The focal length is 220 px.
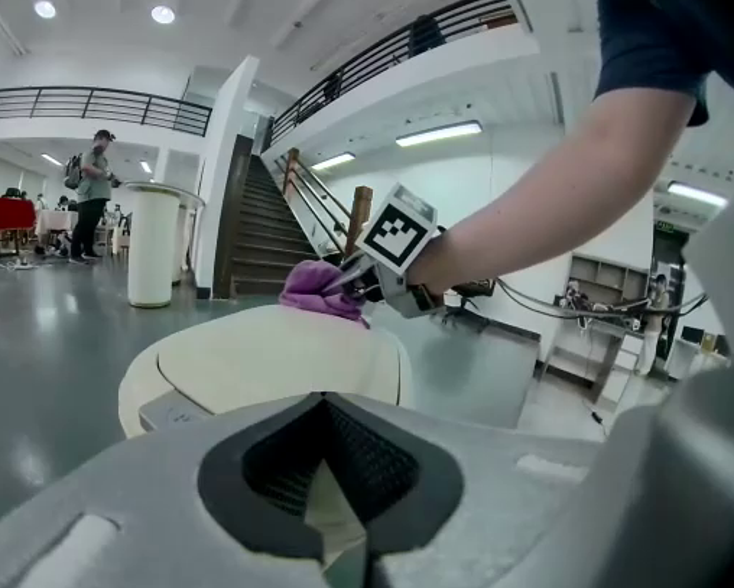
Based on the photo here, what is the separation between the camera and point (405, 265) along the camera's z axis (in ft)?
0.792

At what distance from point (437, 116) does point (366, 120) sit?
37.29 inches

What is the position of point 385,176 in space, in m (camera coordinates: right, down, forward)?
(0.361, -2.043, 3.567)

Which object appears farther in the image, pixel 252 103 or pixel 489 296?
pixel 252 103

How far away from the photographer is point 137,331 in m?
0.684

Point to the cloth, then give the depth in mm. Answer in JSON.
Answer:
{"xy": [321, 285], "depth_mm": 322}

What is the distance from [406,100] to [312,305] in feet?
9.118

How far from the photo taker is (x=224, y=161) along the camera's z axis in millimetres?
1209

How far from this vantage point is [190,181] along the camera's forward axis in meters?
3.948

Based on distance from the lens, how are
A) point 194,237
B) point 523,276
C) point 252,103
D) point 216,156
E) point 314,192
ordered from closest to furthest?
1. point 216,156
2. point 194,237
3. point 523,276
4. point 314,192
5. point 252,103

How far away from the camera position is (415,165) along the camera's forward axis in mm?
3171

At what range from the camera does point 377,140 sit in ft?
10.742

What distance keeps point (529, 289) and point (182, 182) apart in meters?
7.024

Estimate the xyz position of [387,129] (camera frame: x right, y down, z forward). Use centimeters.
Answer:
(39.9, -251.0, 288.3)

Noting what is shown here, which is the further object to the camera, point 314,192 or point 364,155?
point 364,155

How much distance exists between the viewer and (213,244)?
52.07 inches

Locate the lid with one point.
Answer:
(259, 363)

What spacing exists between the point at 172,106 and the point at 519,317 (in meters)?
7.614

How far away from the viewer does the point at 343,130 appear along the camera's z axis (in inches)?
111.64
